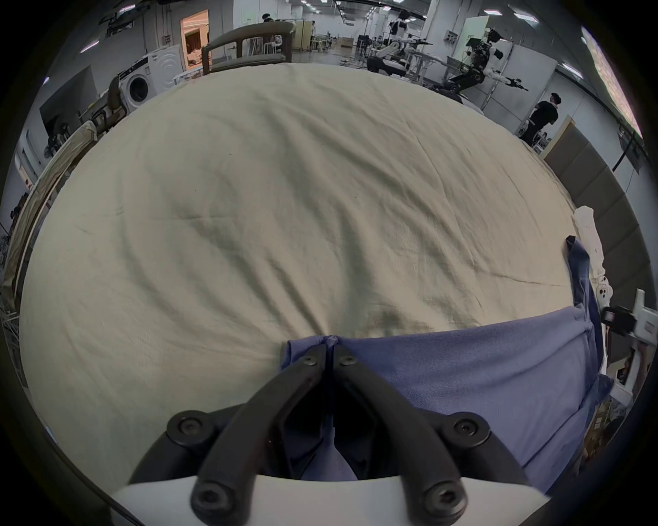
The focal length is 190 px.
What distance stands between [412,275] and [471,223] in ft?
0.314

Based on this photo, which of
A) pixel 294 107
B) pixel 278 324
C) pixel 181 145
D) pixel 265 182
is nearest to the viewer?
pixel 278 324

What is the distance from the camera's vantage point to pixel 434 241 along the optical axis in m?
0.130

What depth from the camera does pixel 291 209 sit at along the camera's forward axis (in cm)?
12.7

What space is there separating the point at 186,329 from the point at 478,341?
0.191 metres

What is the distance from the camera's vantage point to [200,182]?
0.132 m

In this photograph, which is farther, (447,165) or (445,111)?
(445,111)

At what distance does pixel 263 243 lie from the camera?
4.47 inches

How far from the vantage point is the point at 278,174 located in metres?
0.140

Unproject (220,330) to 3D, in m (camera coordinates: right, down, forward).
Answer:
(-0.058, 0.036, 0.090)

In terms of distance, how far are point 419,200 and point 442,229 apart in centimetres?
3.2

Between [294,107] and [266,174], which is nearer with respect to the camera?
[266,174]

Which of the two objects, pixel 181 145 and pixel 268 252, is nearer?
pixel 268 252

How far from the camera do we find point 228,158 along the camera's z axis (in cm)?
14.6

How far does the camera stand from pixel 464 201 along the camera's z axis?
0.159 meters

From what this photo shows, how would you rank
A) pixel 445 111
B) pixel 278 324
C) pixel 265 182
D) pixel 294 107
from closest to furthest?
pixel 278 324 < pixel 265 182 < pixel 294 107 < pixel 445 111

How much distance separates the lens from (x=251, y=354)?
0.089m

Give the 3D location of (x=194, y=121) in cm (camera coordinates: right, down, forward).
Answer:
(-19.5, -20.6, 18.5)

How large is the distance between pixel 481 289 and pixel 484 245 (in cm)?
4.8

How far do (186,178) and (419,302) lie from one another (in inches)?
8.25

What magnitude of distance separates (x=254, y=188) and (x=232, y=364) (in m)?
0.119

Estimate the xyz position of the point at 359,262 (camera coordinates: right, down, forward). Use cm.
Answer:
(1.8, 0.0, 11.5)

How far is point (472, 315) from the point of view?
0.359ft
